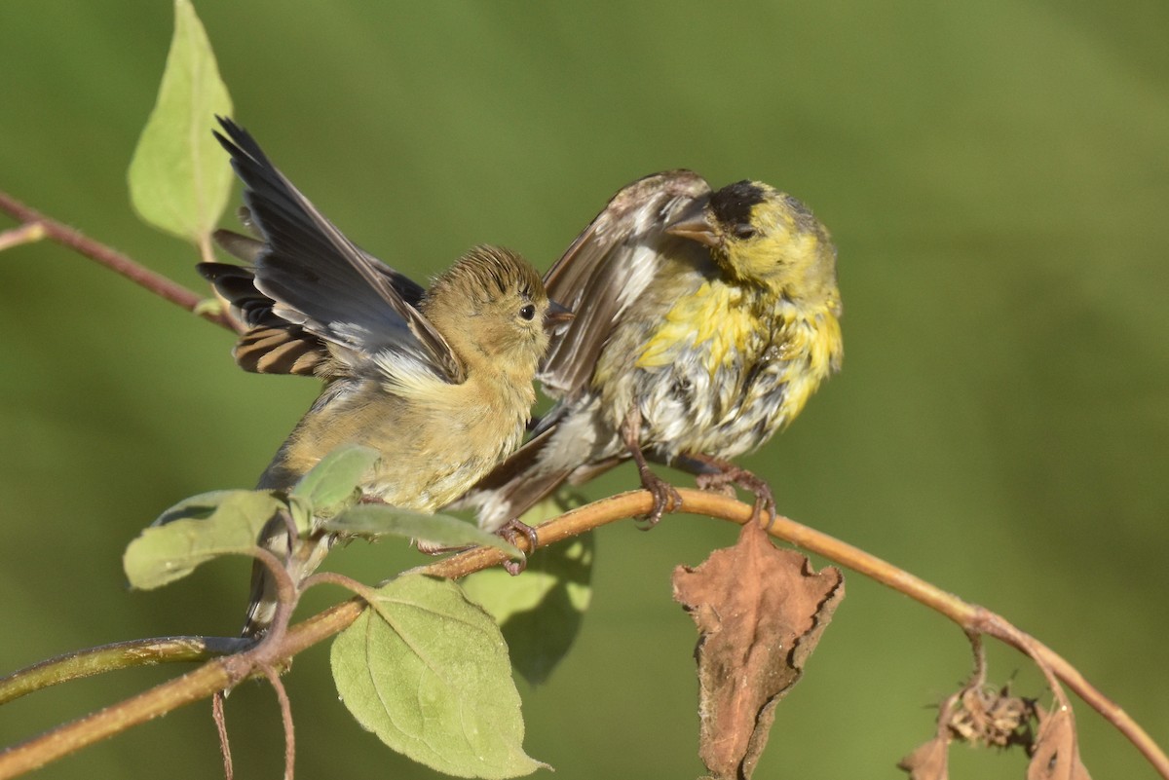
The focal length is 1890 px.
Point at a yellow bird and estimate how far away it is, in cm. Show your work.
Position in the image: (679, 342)
Edge pixels: (490, 528), (802, 205)
Size in pixels = sqrt((802 - 490)^2 + (528 - 205)^2) = 449 px
Real size: about 8.2 cm
Distance from the camera = focal length * real size / size in pixels = 1890 * 8.2 / 449 = 34.5 cm
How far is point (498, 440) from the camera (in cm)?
28.1
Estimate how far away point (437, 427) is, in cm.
27.3
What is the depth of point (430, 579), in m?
0.221
